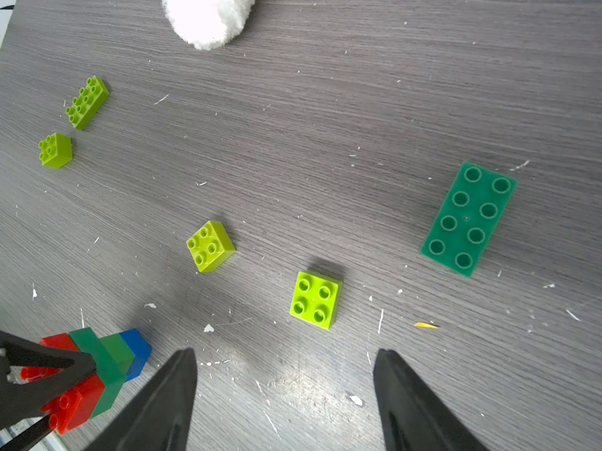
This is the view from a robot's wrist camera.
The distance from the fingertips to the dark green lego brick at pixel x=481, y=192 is 15.6 cm.
